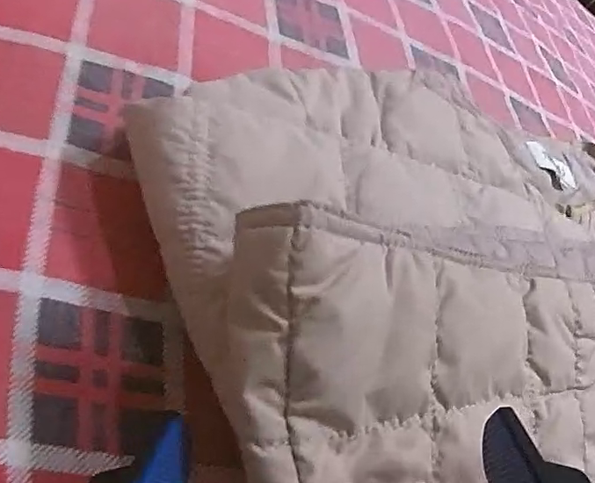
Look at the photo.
<question>Is the spot at <551, 378> farther from the camera than the spot at <281, 53>? Format: JSON</question>
<answer>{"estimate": false}</answer>
<question>Which is the closer of the two, the spot at <49, 179> or the spot at <292, 297>? Format: JSON</question>
<answer>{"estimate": "spot at <292, 297>"}</answer>
<question>Tell me the distance from the viewpoint to the spot at <132, 226>. [meters] Format: JSON</question>
<answer>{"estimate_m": 0.176}</answer>
<question>What's the depth to the spot at <112, 196>? [meters] Format: JSON</question>
<answer>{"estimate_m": 0.178}</answer>
